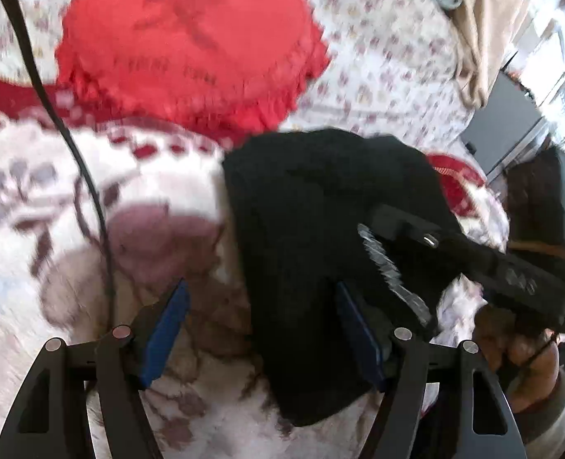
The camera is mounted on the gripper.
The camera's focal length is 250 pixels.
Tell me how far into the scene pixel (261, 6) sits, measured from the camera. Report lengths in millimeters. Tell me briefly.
Relative to the camera, pixel (261, 6) sits at a depth of 250 mm.

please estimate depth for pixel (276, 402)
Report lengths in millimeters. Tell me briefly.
From where the picture was taken, pixel (276, 402) is about 145 mm away.

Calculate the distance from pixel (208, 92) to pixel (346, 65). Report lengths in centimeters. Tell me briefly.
From pixel (208, 92) to pixel (346, 65) it is 34.5 cm.

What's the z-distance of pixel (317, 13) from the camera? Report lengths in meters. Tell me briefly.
From where the picture was taken, pixel (317, 13) is about 0.377 m away.

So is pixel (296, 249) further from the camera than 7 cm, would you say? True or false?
true

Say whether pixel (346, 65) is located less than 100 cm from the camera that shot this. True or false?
true

